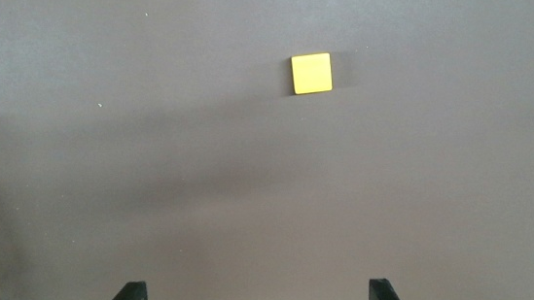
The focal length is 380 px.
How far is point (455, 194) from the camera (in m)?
0.594
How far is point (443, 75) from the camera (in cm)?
54.4
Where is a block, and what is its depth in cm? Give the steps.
Position in the image: (312, 77)
Endpoints: (292, 75), (331, 71)
Apparent size = √((331 − 292)² + (75 − 71)²) = 39 px
Actual size ≈ 5.2 cm
Depth = focal length × actual size / apparent size = 380 × 5.2 / 39 = 50.7 cm
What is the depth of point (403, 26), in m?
0.527
